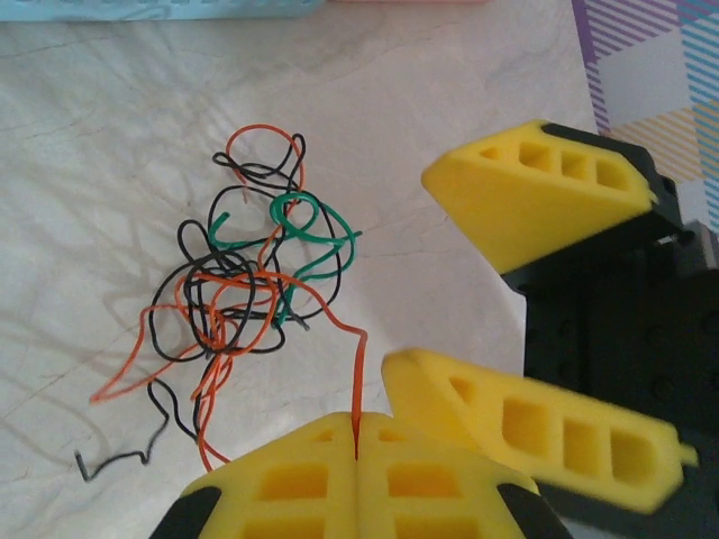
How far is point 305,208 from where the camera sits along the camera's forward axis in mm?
259

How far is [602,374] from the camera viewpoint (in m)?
0.139

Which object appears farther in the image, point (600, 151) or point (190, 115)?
point (190, 115)

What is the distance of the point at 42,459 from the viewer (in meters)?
0.176

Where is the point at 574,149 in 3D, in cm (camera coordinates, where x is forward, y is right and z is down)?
(13.0, 6.6, -3.6)

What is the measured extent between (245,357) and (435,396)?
0.524 feet

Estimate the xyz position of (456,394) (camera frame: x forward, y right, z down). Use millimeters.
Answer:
(91, 21, 26)

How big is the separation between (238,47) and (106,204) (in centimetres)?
11.1

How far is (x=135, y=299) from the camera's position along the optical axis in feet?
0.658

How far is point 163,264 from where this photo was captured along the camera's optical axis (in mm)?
209

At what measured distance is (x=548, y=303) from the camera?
168mm

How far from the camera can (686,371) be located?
117 mm

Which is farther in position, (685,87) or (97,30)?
(685,87)

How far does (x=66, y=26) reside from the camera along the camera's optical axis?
187 millimetres

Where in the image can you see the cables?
(242, 292)

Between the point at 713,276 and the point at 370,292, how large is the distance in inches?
7.48

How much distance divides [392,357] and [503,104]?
14.29 inches

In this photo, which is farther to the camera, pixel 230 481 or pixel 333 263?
pixel 333 263
